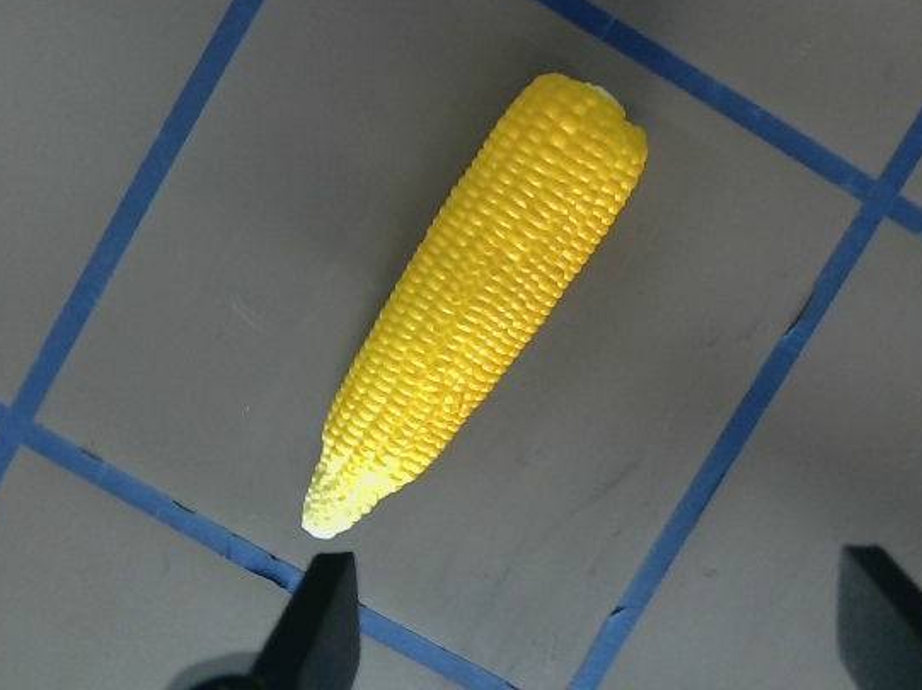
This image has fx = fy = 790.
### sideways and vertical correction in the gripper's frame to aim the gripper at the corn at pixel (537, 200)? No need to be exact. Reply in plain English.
In the tool frame, pointing the fingers straight at the corn at pixel (537, 200) calls for a shift of 1 centimeter left and 7 centimeters up.

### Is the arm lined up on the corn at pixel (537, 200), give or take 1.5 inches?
No

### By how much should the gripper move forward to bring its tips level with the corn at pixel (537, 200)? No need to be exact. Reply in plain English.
Moving straight along its axis, the tool tip reaches the level of the corn at pixel (537, 200) after 10 centimeters.

